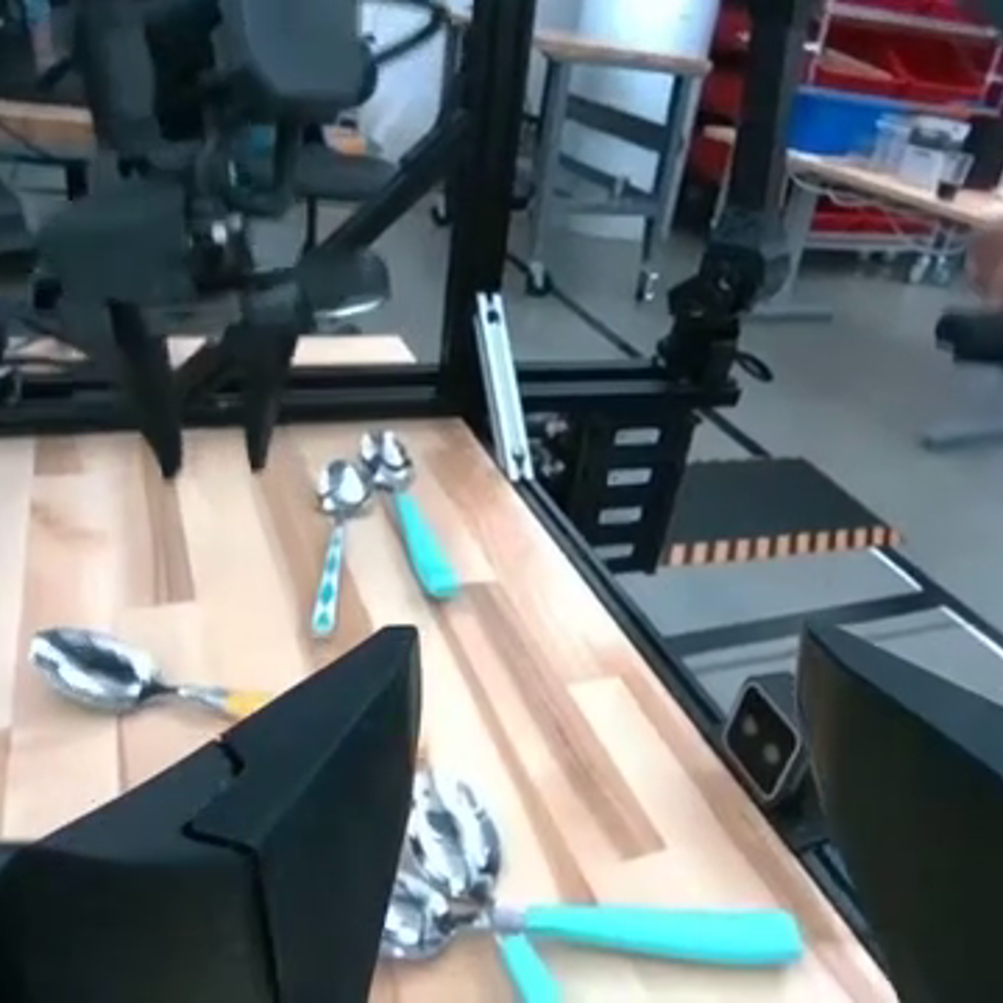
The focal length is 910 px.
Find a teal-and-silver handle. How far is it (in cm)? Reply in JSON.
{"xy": [750, 937], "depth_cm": 35.1}
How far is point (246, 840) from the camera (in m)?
0.059
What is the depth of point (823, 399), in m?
3.319
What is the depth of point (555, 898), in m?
0.368
